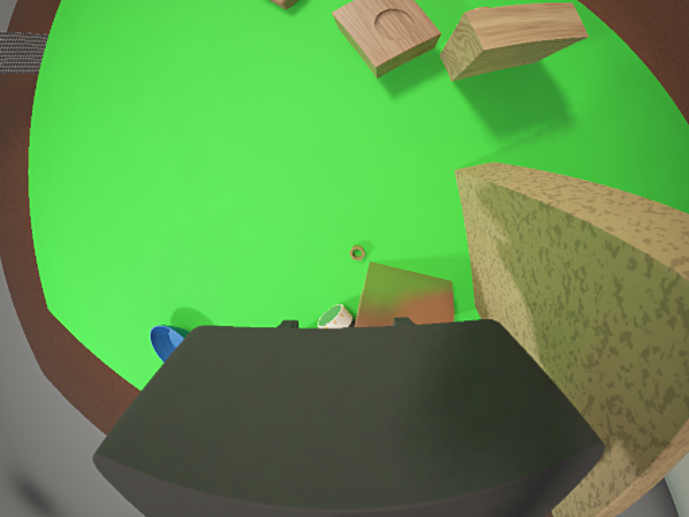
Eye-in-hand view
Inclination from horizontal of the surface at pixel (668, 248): 90°
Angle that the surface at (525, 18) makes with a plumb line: 90°
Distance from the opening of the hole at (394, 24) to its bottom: 0.003m
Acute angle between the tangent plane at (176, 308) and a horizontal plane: 0°
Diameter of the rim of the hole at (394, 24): 0.030m
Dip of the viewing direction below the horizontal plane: 67°
